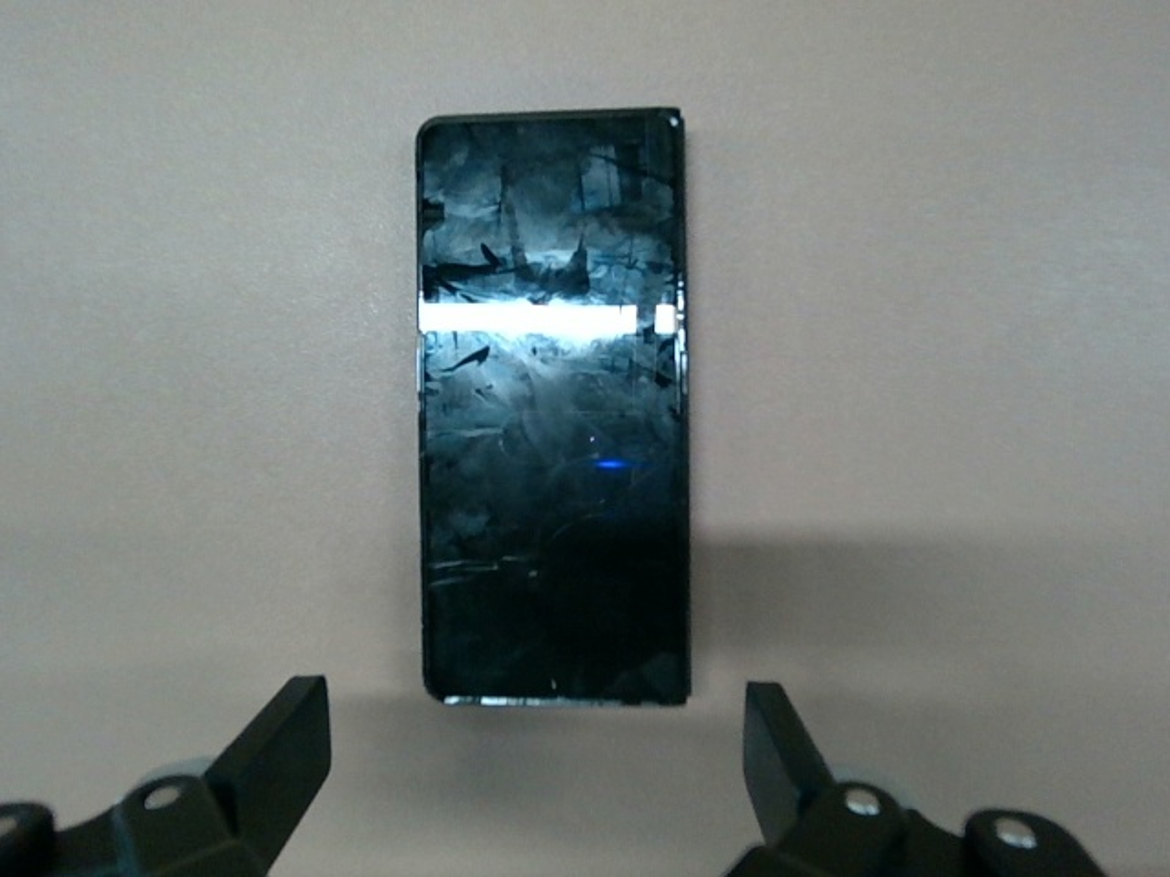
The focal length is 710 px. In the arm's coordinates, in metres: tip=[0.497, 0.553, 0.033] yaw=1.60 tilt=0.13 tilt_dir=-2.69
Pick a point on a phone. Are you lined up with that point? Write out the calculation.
Phone: at (554, 483)
Spot straight below the gripper: (551, 670)
Offset right in the picture ≈ 0.002 m
Offset up in the picture ≈ 0.048 m
Picture right, in the arm's axes = (cos(yaw), sin(yaw)) = (cos(1.60), sin(1.60)) = (-0.029, 1.000)
Picture up, in the arm's axes = (-sin(yaw), cos(yaw)) = (-1.000, -0.029)
Move = offset right * picture right + offset up * picture up = 0.002 * (-0.029, 1.000) + 0.048 * (-1.000, -0.029) = (-0.048, 0.001) m
New position = tip + move = (0.497, 0.553) + (-0.048, 0.001) = (0.449, 0.554) m
Distance to move = sqrt((-0.048)^2 + 0.001^2) = 0.048 m
Lined up (within 0.02 m)? 0.048 >= 0.02, so no
